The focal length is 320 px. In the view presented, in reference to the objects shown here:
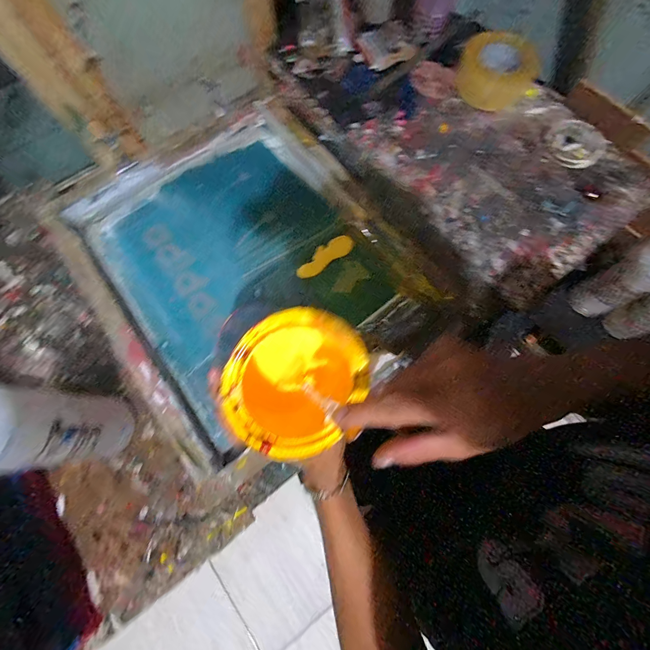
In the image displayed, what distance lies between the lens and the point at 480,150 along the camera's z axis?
608 millimetres

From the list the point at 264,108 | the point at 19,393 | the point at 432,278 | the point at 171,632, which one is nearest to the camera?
the point at 19,393

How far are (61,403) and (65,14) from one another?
1.787ft

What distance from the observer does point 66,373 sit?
0.496 meters

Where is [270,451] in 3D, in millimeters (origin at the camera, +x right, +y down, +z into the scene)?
(-40, 94, 237)

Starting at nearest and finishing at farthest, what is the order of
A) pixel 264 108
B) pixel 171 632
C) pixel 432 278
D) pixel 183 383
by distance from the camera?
pixel 183 383
pixel 432 278
pixel 264 108
pixel 171 632

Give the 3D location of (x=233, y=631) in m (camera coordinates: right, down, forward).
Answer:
(-0.247, 0.825, 0.864)

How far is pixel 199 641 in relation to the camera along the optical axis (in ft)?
2.783

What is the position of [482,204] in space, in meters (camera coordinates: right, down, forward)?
(0.282, -0.216, 0.574)

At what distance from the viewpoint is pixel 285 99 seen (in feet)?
2.068

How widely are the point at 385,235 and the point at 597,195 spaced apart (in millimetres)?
388

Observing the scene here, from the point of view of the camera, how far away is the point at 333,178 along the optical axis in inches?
21.52

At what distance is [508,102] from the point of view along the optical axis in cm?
63.7

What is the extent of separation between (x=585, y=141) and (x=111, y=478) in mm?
969

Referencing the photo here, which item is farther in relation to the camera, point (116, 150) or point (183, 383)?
point (116, 150)

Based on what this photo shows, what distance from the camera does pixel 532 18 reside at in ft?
2.325

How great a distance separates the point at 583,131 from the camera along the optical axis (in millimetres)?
609

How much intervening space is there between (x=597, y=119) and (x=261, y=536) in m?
1.266

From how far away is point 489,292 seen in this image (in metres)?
0.523

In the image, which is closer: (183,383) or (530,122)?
(183,383)

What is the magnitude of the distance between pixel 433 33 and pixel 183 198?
22.99 inches

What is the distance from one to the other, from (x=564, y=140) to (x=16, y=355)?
1010 millimetres

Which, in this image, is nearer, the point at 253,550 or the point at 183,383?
the point at 183,383
